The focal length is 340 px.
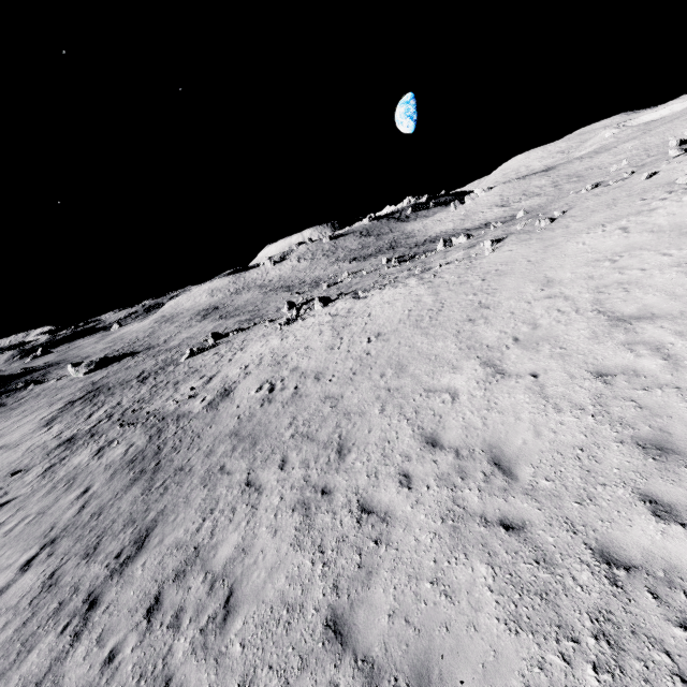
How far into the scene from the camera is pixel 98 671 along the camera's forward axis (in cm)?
627

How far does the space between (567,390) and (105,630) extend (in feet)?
35.9

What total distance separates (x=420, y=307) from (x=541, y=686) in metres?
14.3

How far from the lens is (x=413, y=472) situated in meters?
7.50

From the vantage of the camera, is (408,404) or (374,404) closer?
(408,404)

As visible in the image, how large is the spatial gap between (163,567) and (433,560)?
21.2ft

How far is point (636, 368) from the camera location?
280 inches

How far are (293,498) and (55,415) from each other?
38808 mm

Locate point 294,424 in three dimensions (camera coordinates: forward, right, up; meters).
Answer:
(11.99, -1.71, -2.83)

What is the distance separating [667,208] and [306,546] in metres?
15.5

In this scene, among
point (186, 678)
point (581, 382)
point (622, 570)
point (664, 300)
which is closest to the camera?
point (622, 570)

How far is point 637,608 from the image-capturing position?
4055 millimetres

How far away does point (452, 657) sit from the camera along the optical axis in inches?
173

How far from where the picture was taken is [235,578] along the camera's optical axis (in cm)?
698

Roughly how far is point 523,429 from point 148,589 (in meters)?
8.89

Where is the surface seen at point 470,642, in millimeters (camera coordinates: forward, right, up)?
(4449, 1648, -3872)

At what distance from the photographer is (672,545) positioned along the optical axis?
4.40 metres

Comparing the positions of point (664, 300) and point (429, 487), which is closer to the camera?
point (429, 487)

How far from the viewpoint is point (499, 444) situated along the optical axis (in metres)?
7.14

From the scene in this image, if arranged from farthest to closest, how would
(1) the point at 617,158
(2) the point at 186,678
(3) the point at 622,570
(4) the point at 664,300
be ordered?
(1) the point at 617,158 > (4) the point at 664,300 > (2) the point at 186,678 > (3) the point at 622,570

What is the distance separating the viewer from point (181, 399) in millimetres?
21625

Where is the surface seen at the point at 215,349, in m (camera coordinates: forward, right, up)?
(38.31, -14.31, -0.66)

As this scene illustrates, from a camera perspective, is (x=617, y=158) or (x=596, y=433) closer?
(x=596, y=433)
